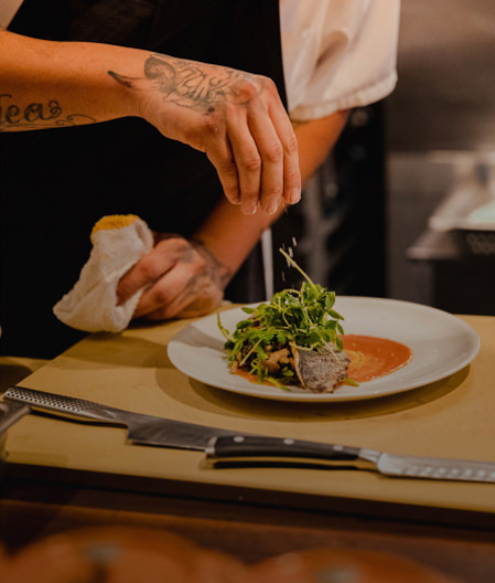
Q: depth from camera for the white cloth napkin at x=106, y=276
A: 1037 millimetres
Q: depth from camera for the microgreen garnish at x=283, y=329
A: 951 millimetres
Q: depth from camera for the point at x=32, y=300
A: 1235 millimetres
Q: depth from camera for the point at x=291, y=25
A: 1178 millimetres
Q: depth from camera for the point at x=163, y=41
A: 1124 millimetres
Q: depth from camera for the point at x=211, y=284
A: 1143 millimetres
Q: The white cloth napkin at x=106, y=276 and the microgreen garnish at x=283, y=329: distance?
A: 197 millimetres
